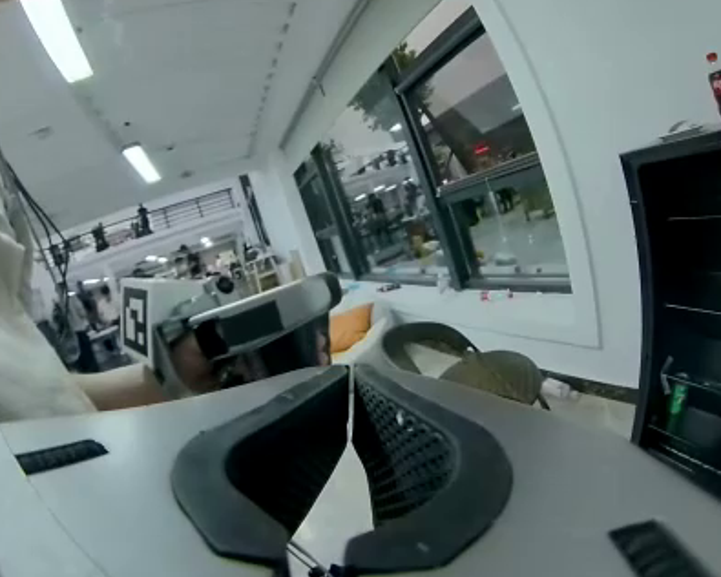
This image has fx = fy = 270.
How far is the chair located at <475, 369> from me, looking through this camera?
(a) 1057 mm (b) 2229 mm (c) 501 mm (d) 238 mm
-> (a) 1057 mm
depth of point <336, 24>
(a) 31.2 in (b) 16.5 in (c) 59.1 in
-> (c) 59.1 in
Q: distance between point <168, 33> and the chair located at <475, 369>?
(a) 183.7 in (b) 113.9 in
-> (b) 113.9 in
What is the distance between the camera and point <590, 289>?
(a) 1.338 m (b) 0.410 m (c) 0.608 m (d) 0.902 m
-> (d) 0.902 m
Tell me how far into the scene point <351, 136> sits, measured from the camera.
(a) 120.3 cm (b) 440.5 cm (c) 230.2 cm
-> (c) 230.2 cm
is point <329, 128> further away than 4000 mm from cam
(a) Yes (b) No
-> (b) No
